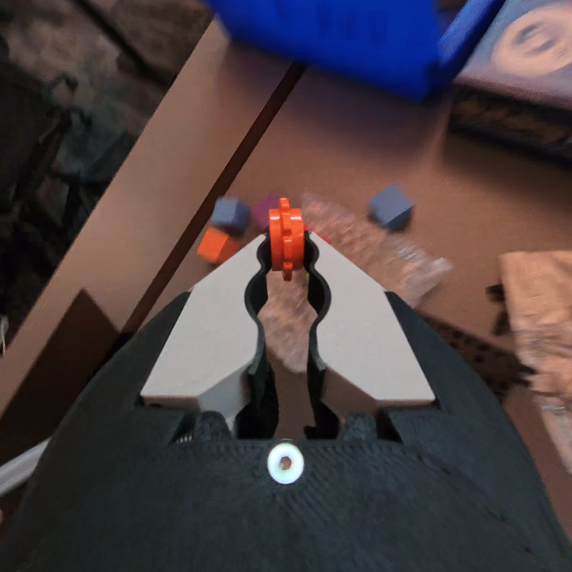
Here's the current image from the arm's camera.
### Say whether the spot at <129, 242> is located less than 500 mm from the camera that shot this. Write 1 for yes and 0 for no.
1

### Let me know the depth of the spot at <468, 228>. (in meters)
0.214 m

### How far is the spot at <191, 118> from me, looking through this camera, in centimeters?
34.0 cm

